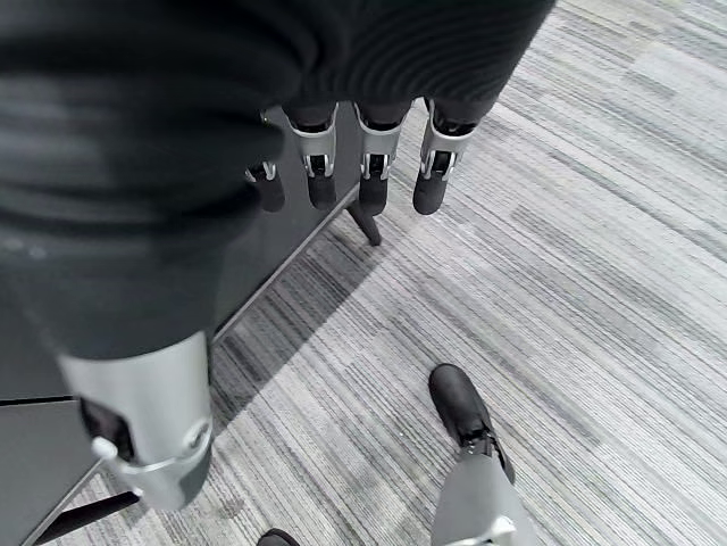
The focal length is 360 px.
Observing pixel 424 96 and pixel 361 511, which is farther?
pixel 361 511

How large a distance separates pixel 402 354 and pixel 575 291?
0.944 feet

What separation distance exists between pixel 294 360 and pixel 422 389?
229 millimetres

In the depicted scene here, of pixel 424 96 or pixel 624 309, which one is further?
pixel 624 309

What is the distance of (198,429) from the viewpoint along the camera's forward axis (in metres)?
0.090

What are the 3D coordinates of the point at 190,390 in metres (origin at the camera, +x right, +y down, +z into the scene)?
(-0.036, 0.023, 0.082)

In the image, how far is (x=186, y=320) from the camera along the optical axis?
2.87 inches

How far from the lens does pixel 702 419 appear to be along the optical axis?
0.487 m

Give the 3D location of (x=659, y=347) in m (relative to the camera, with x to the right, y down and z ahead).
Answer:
(0.455, 0.085, 0.520)

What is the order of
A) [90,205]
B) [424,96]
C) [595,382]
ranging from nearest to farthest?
[90,205] < [424,96] < [595,382]

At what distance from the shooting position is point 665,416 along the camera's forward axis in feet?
1.635

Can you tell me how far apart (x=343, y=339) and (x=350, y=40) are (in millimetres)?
584

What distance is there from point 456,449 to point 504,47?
1.890ft

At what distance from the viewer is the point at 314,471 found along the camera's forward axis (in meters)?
0.590

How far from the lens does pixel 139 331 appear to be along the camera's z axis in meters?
0.068

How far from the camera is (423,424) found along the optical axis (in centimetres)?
56.9

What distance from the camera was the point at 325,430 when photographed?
602mm

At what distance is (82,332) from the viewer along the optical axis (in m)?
0.066

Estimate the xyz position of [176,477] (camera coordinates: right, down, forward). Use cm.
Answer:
(-4.3, 4.8, 9.1)

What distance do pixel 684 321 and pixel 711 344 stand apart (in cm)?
4.4

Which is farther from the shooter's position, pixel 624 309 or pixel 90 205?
pixel 624 309

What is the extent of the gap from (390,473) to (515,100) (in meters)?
0.699

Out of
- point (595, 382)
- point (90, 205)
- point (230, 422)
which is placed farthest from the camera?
point (230, 422)
